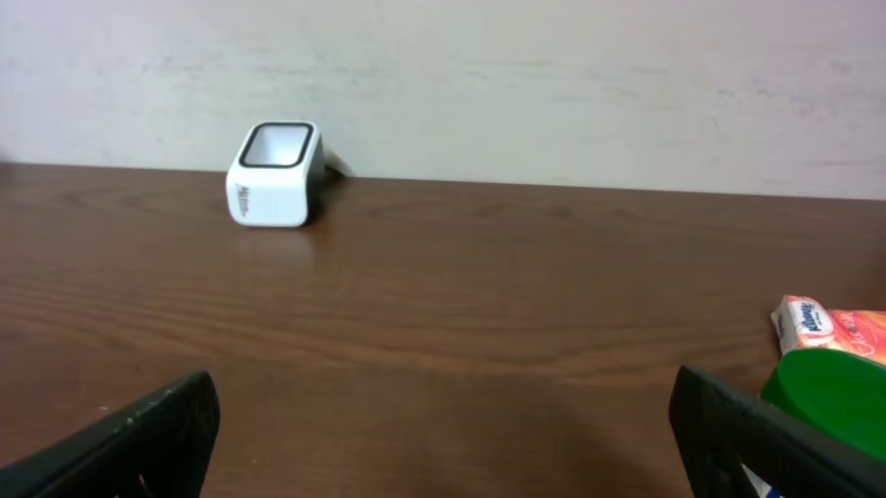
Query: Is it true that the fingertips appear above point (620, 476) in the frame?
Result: Yes.
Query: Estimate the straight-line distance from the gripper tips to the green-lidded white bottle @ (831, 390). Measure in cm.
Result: The fingertips are 21.8 cm from the green-lidded white bottle @ (831, 390).
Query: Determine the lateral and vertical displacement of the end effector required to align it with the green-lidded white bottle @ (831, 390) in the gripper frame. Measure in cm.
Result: The alignment correction needed for the green-lidded white bottle @ (831, 390) in the end effector's frame is 18.3 cm to the right and 7.6 cm down.
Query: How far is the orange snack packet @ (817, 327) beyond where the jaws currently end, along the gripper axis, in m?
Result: That'd be 0.197 m.
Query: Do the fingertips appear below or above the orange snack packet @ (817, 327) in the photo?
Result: The fingertips appear below the orange snack packet @ (817, 327) in the photo.
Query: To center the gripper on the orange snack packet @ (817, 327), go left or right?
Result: Right for the orange snack packet @ (817, 327).
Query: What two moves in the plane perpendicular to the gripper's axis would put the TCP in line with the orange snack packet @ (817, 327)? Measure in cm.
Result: The alignment correction needed for the orange snack packet @ (817, 327) in gripper coordinates is 27.1 cm to the right and 11.4 cm down.
